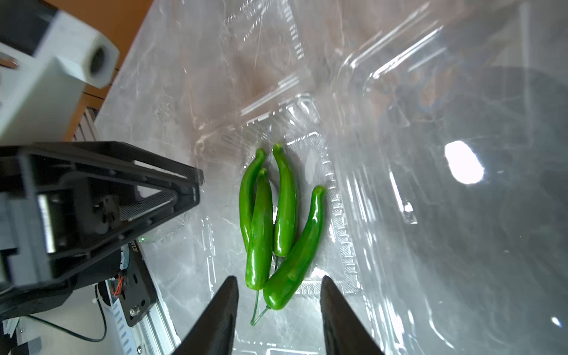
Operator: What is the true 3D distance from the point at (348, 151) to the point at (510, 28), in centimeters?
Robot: 12.9 cm
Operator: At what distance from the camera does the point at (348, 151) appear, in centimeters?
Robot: 18.0 cm
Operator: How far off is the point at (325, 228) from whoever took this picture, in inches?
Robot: 7.3 in
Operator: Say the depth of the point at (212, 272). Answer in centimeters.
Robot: 24.0 cm
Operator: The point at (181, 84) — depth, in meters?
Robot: 0.292 m
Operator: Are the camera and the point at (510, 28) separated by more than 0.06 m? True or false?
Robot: true
